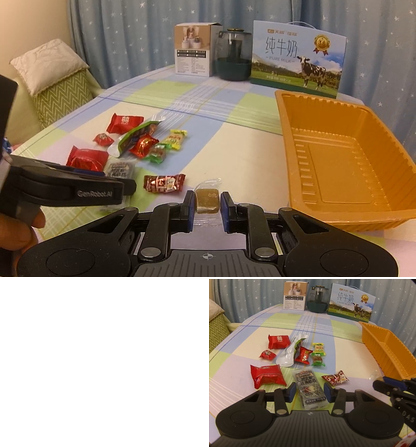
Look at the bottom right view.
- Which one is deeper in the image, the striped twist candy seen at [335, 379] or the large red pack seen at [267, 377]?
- the striped twist candy
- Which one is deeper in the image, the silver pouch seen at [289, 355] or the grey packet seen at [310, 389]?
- the silver pouch
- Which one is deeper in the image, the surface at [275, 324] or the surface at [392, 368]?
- the surface at [275, 324]
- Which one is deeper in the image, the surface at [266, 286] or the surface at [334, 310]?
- the surface at [266, 286]
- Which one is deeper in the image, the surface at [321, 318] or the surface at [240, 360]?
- the surface at [321, 318]
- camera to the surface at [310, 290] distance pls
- approx. 17.5 inches
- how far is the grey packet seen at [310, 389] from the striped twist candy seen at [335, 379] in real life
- approx. 2.2 inches
